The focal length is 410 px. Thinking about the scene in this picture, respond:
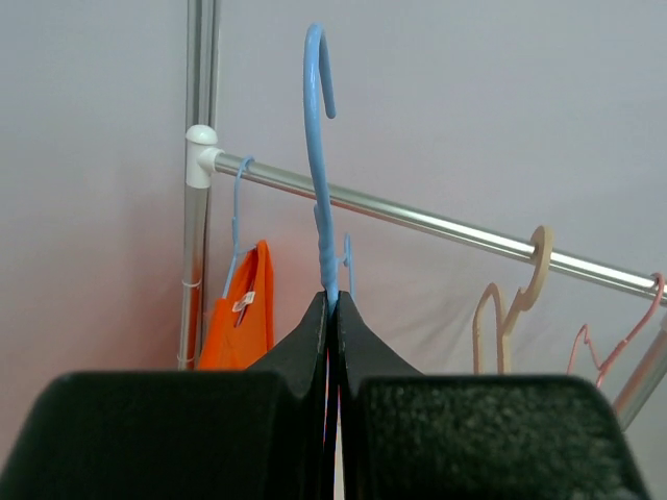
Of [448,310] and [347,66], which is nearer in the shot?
[347,66]

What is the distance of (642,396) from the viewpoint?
377 mm

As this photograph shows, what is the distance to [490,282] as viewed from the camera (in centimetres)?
63.2

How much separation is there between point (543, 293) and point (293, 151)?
1.438ft

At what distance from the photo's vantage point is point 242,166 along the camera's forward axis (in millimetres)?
399

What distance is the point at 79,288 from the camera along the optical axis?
0.45 meters

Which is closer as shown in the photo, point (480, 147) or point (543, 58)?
point (543, 58)

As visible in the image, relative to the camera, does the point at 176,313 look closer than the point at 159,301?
No

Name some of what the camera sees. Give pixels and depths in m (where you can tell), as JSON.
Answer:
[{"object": "blue hanger", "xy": [318, 125]}, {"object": "rail", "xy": [438, 221], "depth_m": 0.372}]

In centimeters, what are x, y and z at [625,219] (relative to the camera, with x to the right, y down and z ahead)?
(39.4, -4.6, 55.0)

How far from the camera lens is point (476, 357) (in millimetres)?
688

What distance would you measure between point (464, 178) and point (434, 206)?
0.190 feet

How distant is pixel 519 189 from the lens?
22.06 inches

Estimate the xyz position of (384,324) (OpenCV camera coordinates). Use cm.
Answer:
(8.1, 12.3, 70.3)

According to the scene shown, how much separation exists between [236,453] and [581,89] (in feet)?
1.96

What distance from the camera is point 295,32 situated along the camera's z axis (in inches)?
21.02

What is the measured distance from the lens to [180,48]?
0.53 meters

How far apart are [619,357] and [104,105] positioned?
796 millimetres
